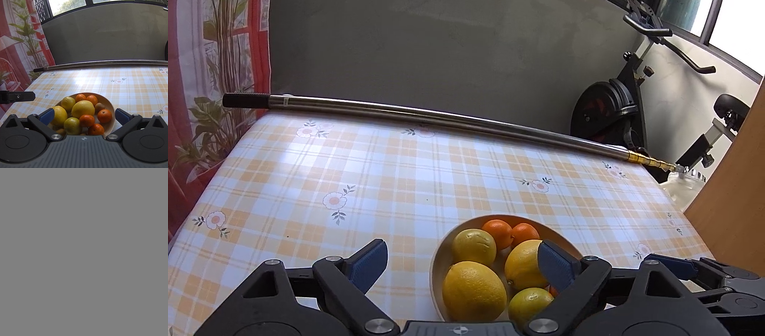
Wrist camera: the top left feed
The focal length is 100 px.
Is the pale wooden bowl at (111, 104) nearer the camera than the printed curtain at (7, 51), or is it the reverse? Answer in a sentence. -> Looking at the pale wooden bowl at (111, 104) and the printed curtain at (7, 51), what sits nearer the lens is the pale wooden bowl.
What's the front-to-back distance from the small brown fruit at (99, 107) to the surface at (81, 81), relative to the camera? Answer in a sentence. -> The camera's distance to the surface at (81, 81) is greater than its distance to the small brown fruit at (99, 107) by 0.175 meters.
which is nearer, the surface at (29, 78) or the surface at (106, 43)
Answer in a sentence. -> The nearer to the camera, of the surface at (29, 78) and the surface at (106, 43), is the surface at (29, 78).
